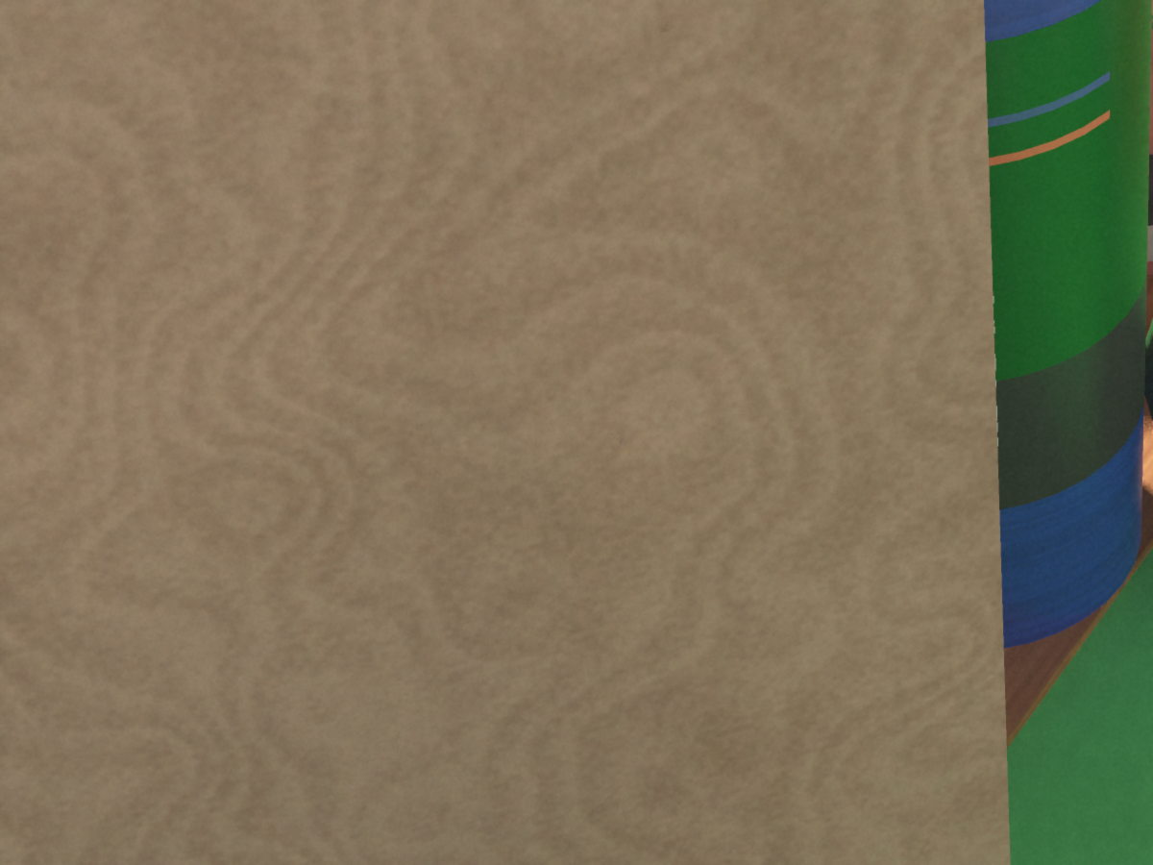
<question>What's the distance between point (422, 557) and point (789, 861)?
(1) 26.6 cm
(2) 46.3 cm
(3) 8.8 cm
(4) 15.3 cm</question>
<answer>(3)</answer>
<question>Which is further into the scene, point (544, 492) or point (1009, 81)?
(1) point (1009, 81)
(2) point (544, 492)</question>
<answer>(1)</answer>
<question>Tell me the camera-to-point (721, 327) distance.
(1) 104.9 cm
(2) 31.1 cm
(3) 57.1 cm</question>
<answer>(2)</answer>
